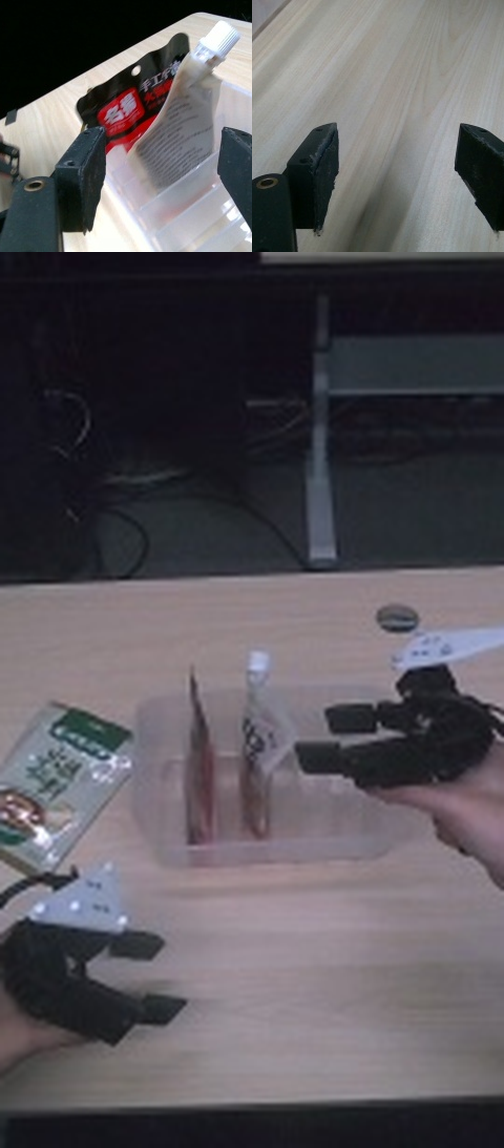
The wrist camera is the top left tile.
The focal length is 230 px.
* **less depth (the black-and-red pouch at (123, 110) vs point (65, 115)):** the black-and-red pouch at (123, 110)
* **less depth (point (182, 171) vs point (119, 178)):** point (182, 171)
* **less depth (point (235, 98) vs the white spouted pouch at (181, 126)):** the white spouted pouch at (181, 126)
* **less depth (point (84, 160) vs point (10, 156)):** point (84, 160)
